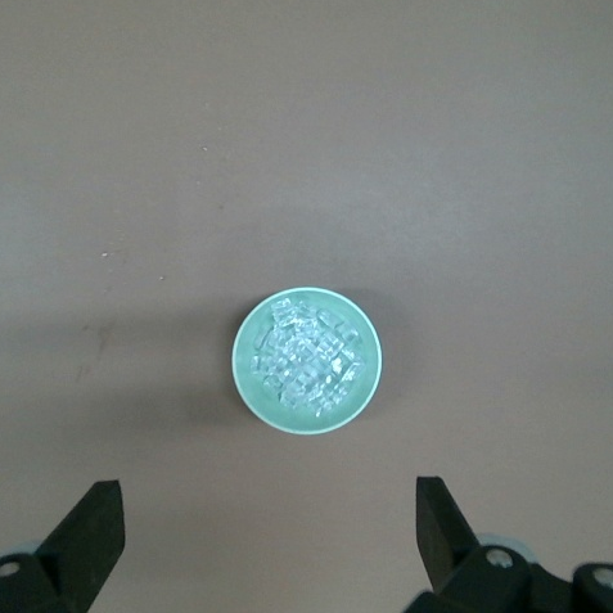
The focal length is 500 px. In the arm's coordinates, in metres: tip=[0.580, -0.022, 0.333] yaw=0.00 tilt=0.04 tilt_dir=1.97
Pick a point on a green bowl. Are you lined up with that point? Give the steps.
Green bowl: pixel (301, 420)
Going straight down, the gripper lands at: (293, 344)
Error right in the image ≈ 0.006 m
Error up in the image ≈ -0.071 m
Image right, in the arm's axes = (cos(yaw), sin(yaw)) = (cos(0.00), sin(0.00)) = (1.000, 0.000)
Image up, in the arm's axes = (-sin(yaw), cos(yaw)) = (0.000, 1.000)
Move = error right × image right + error up × image up = 0.006 × (1.000, 0.000) + (-0.071) × (0.000, 1.000) = (0.006, -0.071) m
New position = tip + move = (0.580, -0.022) + (0.006, -0.071) = (0.586, -0.093) m
Length of the move = √(0.006² + (-0.071)²) = 0.071 m
Lined up (within 0.02 m)? 0.071 ≥ 0.02, so no
